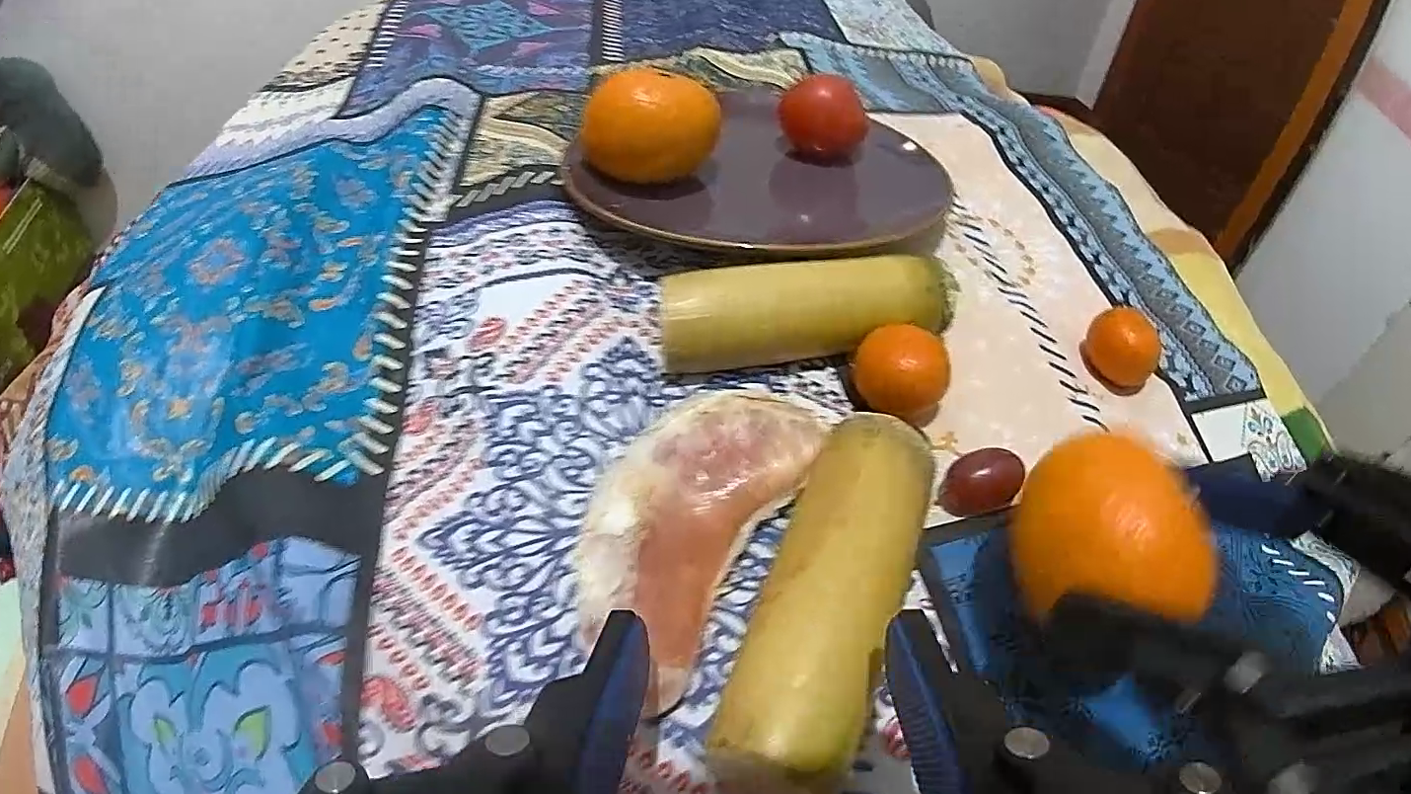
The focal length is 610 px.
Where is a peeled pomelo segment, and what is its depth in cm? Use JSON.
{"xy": [691, 516], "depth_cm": 16.8}
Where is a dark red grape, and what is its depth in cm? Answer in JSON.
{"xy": [982, 479], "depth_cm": 18.6}
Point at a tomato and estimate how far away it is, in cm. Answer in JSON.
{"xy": [821, 117], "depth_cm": 28.2}
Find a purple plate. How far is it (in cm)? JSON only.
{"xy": [868, 200], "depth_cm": 28.1}
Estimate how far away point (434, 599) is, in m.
0.15
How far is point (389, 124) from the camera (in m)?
0.28
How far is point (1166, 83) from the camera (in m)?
1.40
